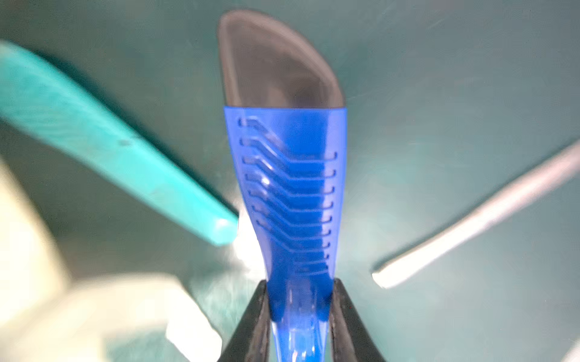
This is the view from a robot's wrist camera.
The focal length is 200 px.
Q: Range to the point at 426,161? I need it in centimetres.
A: 14.5 cm
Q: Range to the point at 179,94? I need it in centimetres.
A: 11.8 cm
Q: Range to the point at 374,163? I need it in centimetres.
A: 14.2 cm
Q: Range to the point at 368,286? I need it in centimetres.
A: 17.8 cm
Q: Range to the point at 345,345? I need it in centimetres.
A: 6.4 cm
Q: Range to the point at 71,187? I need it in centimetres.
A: 13.0 cm
